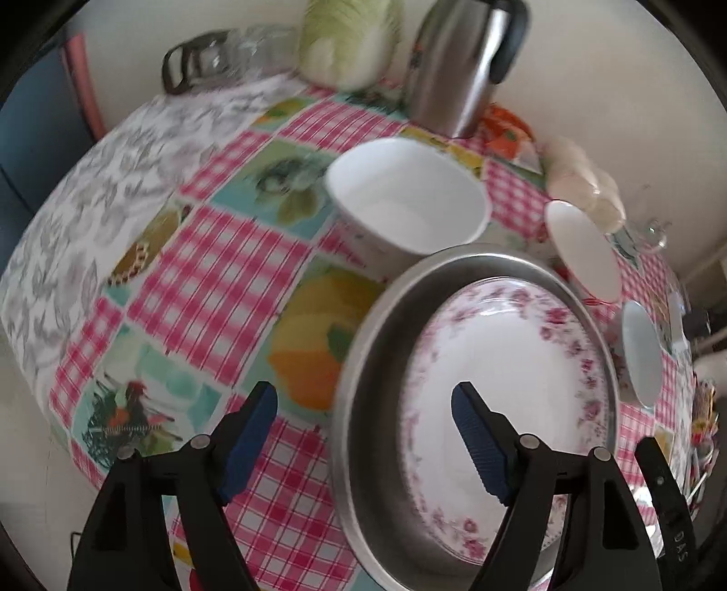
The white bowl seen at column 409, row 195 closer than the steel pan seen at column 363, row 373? no
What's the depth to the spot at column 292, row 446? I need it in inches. about 6.2 in
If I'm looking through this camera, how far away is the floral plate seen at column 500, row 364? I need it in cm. about 16.4 cm
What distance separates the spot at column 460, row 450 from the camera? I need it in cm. about 13.5 cm
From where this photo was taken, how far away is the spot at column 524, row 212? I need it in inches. about 10.7 in
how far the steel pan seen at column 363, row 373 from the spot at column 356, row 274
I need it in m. about 0.110 m
